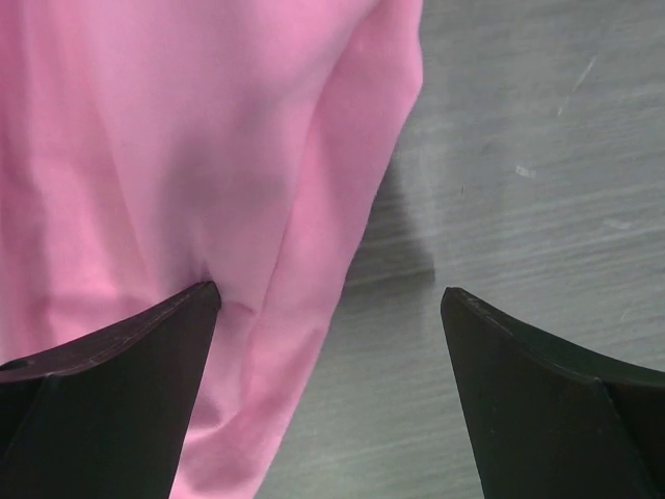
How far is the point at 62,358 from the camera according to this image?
7.9cm

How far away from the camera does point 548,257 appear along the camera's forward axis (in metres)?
0.165

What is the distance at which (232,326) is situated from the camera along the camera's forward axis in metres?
0.152

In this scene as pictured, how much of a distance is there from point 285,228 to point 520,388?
0.288ft

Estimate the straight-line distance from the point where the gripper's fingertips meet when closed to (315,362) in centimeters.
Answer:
3.0

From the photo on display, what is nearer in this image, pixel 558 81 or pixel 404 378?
pixel 558 81

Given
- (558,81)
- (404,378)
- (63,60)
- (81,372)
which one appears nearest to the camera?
(81,372)

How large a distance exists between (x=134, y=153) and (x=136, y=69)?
25 mm

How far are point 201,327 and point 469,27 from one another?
0.440 ft

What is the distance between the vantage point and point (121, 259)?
5.60 inches

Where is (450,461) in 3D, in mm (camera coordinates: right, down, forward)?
(56, 102, 194)

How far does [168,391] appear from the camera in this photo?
0.360 feet

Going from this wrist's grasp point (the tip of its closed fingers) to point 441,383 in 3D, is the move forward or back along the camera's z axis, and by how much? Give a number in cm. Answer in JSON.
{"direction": "forward", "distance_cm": 2.9}

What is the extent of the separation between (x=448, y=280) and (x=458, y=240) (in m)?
0.017

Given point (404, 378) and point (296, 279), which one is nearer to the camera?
point (296, 279)

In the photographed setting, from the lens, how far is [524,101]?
0.472ft

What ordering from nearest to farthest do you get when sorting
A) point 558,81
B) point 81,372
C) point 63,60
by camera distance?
1. point 81,372
2. point 63,60
3. point 558,81

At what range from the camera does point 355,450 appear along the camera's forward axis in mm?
185

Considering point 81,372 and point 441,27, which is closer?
point 81,372

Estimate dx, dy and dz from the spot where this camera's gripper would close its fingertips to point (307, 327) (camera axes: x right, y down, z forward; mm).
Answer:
(-7, 12, 4)

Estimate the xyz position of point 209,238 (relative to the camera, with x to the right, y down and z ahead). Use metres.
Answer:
(-0.044, -0.004, 0.142)

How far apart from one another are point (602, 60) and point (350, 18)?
3.61 inches

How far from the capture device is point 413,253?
0.157 metres

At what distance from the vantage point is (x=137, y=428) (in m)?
0.093

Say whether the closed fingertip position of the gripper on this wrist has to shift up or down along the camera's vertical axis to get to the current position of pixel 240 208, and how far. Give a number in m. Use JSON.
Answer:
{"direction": "up", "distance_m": 0.032}

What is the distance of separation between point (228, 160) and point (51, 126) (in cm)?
5.6

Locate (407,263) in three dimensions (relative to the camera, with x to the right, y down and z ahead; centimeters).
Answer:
(2.9, 0.6, 15.8)
